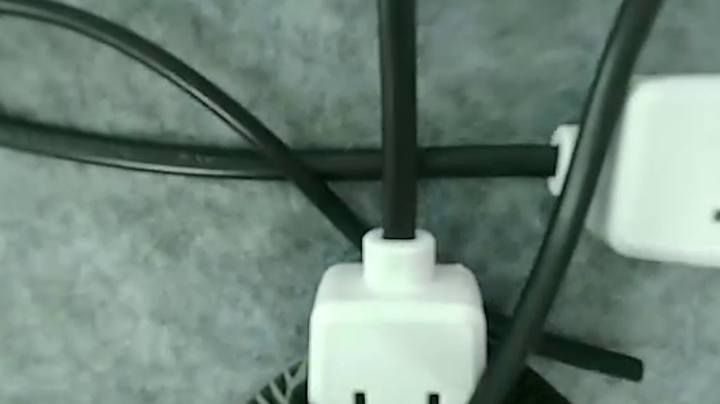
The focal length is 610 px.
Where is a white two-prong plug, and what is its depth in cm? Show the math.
Pixel: (396, 363)
Edges: (307, 383), (472, 388)
Size in the image = √((472 - 307)² + (388 - 383)²) = 165 px
True size ≈ 2.7 cm
Depth = focal length · true size / size in the image = 610 · 2.7 / 165 = 10.0 cm
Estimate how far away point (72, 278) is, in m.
0.113
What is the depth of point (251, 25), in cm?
10.2
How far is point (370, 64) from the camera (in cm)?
10.5
